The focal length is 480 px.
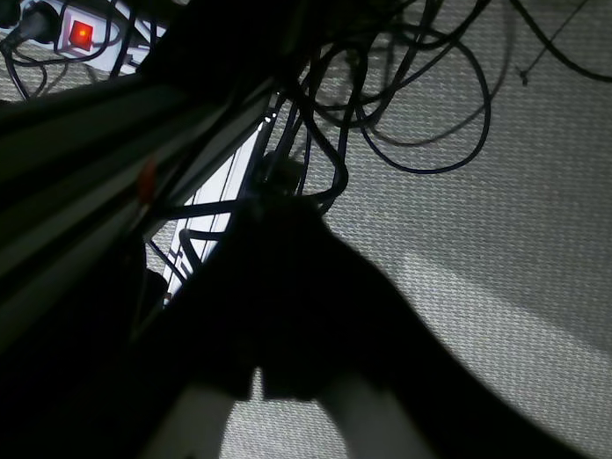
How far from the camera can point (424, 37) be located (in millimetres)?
478

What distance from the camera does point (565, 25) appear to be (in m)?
0.458

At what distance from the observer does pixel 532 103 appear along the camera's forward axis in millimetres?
483

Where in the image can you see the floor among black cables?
(413, 98)

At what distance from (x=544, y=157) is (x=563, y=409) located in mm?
332

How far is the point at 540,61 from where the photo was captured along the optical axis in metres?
0.470

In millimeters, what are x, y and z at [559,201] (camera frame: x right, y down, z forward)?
(263, -28, 515)

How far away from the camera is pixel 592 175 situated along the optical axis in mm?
502

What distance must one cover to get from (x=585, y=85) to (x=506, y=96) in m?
0.071

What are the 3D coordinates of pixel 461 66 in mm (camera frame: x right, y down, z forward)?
(151, -159, 483)

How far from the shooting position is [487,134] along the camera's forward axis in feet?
1.642

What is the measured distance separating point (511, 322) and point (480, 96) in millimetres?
265

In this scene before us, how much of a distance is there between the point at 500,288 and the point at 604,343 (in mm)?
141

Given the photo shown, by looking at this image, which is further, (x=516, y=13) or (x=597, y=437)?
(x=597, y=437)

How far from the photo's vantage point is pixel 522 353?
1.937ft

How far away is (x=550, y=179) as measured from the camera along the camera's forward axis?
0.508m
